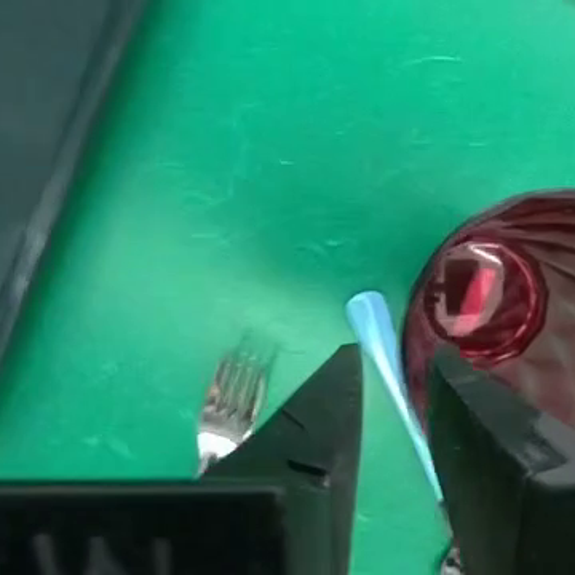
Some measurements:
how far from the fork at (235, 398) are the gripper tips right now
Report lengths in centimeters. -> Roughly 17 cm.
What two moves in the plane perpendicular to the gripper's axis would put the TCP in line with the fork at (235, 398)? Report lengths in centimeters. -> Left 7 cm, down 9 cm.
